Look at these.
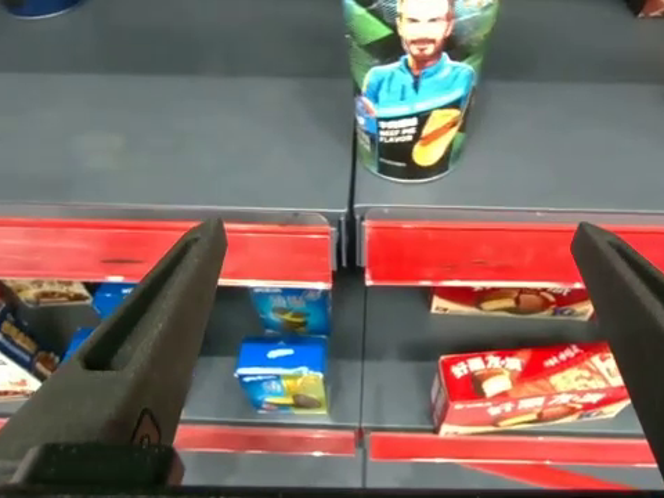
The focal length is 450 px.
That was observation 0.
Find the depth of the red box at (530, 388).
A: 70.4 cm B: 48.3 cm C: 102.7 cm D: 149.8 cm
B
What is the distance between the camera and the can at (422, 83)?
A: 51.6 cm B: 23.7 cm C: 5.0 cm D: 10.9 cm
B
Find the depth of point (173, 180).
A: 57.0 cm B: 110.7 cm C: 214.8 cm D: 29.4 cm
D
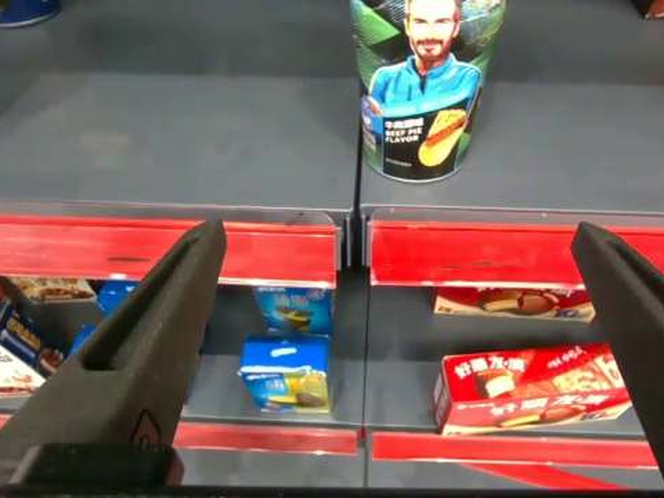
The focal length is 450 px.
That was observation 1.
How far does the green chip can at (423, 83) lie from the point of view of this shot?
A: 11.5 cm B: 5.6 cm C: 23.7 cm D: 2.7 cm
C
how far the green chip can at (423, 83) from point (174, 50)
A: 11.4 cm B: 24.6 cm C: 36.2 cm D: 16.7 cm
B
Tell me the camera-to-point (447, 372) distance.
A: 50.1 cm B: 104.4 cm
A
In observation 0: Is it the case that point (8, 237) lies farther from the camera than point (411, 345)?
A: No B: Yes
A
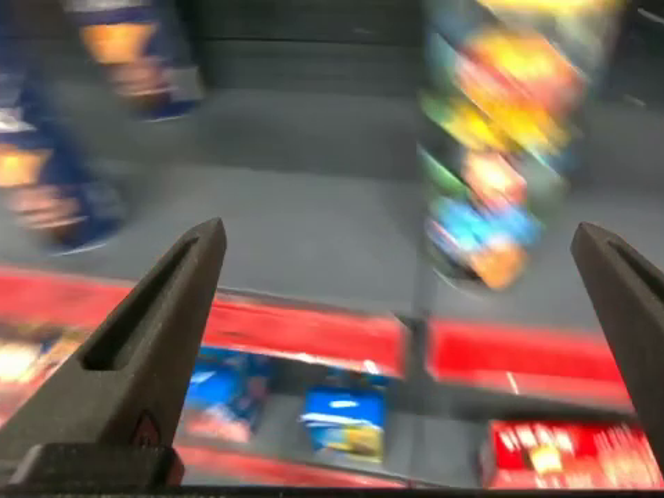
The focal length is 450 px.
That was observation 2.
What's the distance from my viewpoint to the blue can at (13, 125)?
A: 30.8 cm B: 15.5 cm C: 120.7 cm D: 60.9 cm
A
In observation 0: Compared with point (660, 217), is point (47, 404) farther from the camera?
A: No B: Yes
A
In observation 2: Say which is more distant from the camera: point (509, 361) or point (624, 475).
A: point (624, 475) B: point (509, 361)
A
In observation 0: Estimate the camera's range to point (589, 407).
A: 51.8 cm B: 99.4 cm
A
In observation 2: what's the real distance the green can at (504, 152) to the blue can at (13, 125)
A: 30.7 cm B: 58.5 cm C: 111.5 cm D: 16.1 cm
A
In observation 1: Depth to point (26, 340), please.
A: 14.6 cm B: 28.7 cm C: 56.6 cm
C
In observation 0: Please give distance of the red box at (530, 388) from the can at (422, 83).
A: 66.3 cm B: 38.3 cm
B
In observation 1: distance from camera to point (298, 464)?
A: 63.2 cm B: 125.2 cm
A
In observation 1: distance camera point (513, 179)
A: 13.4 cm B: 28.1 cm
B
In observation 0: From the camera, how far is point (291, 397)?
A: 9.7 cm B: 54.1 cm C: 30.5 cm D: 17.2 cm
B
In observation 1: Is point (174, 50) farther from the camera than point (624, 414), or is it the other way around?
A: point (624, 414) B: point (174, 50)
A
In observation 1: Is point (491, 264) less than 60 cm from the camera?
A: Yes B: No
A
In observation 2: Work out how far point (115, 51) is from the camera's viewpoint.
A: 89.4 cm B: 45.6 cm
B
